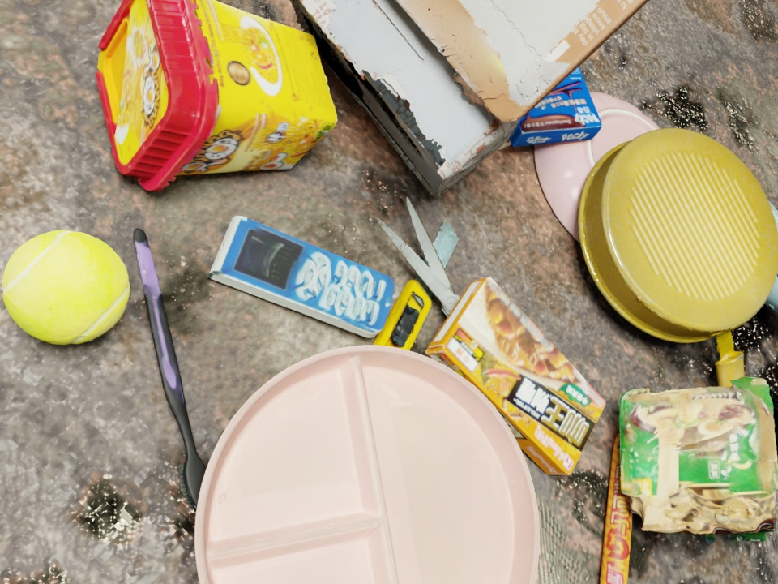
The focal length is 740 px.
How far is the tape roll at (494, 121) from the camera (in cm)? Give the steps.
Opposite edges: (456, 73), (480, 152)
Real size ≈ 7.7 cm
Size in pixels = √((480 - 456)² + (152 - 73)²) = 83 px
Depth = focal length · real size / size in pixels = 740 · 7.7 / 83 = 68.7 cm
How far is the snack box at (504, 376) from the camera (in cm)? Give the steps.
Opposite edges: (450, 311), (584, 446)
Real size ≈ 14.7 cm
Size in pixels = √((584 - 450)² + (446 - 311)²) = 190 px
Depth = focal length · real size / size in pixels = 740 · 14.7 / 190 = 57.3 cm
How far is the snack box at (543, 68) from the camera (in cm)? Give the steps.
Opposite edges: (544, 0), (544, 144)
Real size ≈ 13.4 cm
Size in pixels = 144 - 0 = 144 px
Depth = focal length · real size / size in pixels = 740 · 13.4 / 144 = 68.9 cm
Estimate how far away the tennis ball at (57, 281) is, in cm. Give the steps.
Opposite edges: (2, 287), (129, 287)
Real size ≈ 7.3 cm
Size in pixels = 129 - 2 = 127 px
Depth = focal length · real size / size in pixels = 740 · 7.3 / 127 = 42.5 cm
